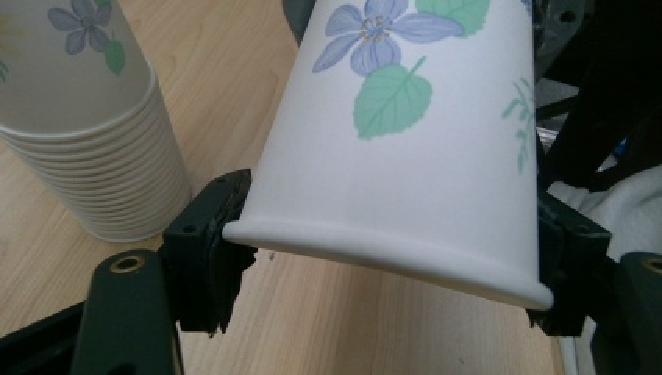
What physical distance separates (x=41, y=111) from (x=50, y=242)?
4.52 inches

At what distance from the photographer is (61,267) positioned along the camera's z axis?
0.199 meters

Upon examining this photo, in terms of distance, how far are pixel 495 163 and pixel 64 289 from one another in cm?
23.3

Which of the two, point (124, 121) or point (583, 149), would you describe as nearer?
point (124, 121)

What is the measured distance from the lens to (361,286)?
0.215m

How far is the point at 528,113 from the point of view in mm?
66

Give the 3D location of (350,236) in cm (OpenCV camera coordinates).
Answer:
(0.4, 0.8, 5.6)

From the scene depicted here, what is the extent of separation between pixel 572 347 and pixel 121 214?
0.283 metres

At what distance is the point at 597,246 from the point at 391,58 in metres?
0.055

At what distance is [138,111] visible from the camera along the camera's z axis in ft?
0.516

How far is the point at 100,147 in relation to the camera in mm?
152

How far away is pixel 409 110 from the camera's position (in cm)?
6.0

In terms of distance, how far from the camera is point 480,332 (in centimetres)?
20.7

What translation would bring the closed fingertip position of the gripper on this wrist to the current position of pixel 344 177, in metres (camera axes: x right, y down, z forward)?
(-0.008, -0.008, -0.053)

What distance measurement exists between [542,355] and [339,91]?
0.734 ft

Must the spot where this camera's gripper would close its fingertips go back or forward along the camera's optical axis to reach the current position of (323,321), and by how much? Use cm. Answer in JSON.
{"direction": "forward", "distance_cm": 8.7}

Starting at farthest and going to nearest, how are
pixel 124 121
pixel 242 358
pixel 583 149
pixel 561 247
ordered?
pixel 583 149, pixel 242 358, pixel 124 121, pixel 561 247

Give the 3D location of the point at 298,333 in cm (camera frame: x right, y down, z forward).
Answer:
(-1.7, 8.4, 19.3)

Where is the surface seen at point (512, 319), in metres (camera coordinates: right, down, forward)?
(0.118, 0.085, 0.215)

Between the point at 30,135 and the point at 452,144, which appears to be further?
the point at 30,135

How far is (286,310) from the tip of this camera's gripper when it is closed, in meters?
0.116

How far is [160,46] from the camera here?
340mm

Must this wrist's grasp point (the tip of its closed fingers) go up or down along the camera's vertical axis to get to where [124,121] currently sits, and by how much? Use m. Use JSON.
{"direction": "up", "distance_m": 0.037}

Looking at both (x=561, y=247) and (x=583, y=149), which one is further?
(x=583, y=149)

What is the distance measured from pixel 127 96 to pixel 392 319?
0.185 metres

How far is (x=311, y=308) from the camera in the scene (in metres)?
0.203

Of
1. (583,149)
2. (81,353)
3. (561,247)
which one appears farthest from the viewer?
(583,149)
